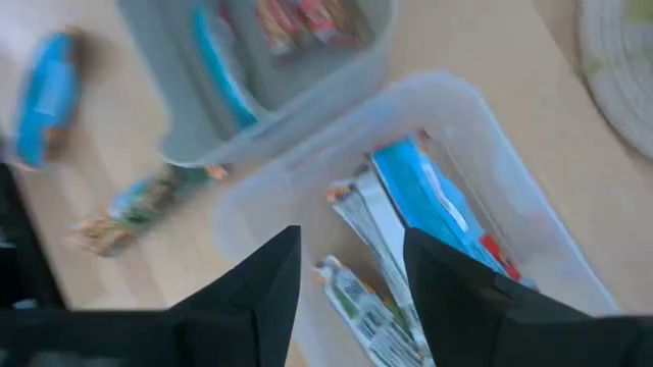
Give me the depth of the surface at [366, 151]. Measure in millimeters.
220 millimeters
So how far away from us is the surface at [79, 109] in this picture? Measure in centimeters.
28.0 centimeters
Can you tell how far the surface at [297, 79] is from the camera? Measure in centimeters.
22.9 centimeters
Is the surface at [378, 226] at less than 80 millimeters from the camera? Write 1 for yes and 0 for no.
0
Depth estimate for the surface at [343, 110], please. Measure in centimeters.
22.3 centimeters
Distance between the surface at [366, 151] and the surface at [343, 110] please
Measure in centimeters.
3.2 centimeters
